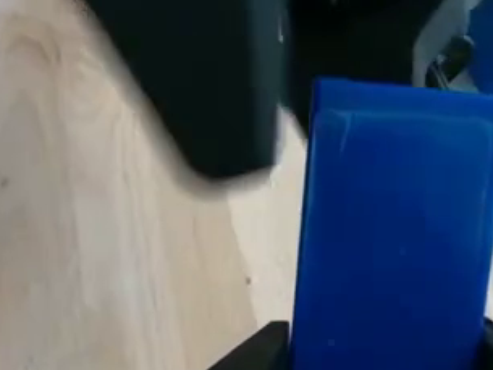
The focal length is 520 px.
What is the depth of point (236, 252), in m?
0.299
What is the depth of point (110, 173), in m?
0.272
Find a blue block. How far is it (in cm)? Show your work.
Pixel: (406, 152)
Edge pixels: (300, 248), (488, 267)
Span in pixels = √((488 − 300)² + (267 − 248)²) = 189 px
Actual span ≈ 3.3 cm
Depth = focal length × actual span / span in pixels = 520 × 3.3 / 189 = 9.1 cm
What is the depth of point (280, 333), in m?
0.096
